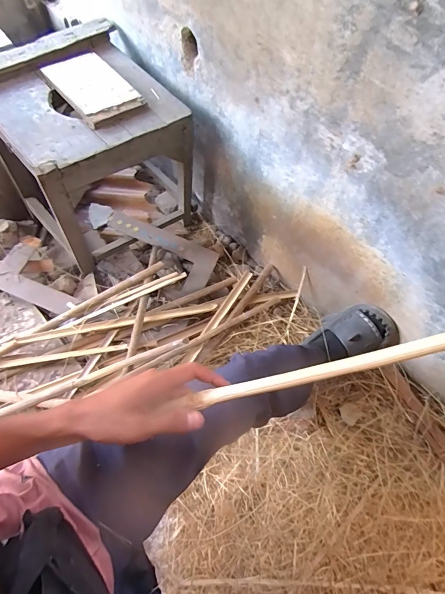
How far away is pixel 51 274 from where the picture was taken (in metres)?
1.113

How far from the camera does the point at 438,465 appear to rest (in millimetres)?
842

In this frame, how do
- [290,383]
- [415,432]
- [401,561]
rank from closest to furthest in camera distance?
[290,383] < [401,561] < [415,432]

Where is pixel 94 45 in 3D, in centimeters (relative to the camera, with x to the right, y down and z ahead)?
(-34.7, -68.1, 99.6)

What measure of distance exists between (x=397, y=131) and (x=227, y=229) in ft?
2.194

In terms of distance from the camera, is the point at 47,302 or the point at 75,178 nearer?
the point at 75,178

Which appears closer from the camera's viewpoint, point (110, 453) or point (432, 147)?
point (110, 453)

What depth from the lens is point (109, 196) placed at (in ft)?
4.325

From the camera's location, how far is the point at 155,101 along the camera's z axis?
0.956m

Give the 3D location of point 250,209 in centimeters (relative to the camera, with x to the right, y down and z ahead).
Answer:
(8.5, -25.9, 106.7)

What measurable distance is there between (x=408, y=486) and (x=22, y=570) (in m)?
0.811

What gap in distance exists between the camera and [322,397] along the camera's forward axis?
90.4 cm

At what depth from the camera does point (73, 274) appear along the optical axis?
1130 mm

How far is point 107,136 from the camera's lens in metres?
0.867

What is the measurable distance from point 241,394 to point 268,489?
57.6 cm

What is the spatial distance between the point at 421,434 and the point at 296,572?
1.476 feet

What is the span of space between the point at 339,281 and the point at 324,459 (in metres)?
0.464

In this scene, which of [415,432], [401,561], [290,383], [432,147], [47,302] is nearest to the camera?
[290,383]

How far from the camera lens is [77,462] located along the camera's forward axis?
19.68 inches

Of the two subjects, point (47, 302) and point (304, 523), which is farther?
point (47, 302)

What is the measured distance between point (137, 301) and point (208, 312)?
0.211 m

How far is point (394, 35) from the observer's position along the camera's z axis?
20.80 inches

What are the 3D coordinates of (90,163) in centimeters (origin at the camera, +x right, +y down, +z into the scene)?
(-30.5, -30.6, 83.7)
